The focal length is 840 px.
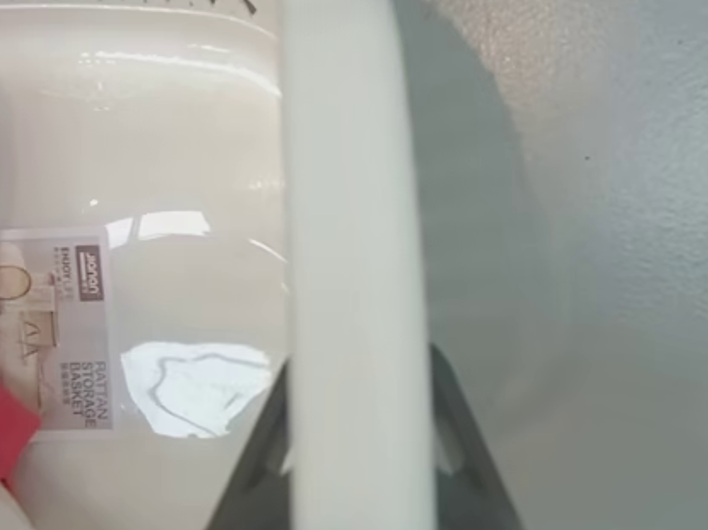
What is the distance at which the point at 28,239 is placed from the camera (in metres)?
0.224

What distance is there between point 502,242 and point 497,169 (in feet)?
0.061

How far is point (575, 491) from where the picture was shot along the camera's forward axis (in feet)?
0.696

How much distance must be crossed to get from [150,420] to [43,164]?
72mm

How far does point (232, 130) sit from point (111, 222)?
40 mm

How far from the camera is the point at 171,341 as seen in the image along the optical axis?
221 millimetres

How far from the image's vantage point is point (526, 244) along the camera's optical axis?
0.704 feet

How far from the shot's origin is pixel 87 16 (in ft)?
0.706

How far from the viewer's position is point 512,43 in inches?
8.47

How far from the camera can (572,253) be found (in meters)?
0.212

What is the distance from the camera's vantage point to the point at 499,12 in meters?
0.216

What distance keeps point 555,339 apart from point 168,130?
114 mm

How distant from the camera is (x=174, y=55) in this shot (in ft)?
0.721

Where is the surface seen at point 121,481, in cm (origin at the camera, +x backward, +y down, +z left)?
(-21.9, 5.7, 6.1)

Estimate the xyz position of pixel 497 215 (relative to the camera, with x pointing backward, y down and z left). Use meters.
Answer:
(-0.217, -0.013, -0.037)

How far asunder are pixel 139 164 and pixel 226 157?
23 millimetres

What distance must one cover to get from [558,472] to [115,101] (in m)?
0.150

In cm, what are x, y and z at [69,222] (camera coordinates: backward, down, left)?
(-22.5, -1.1, 7.5)
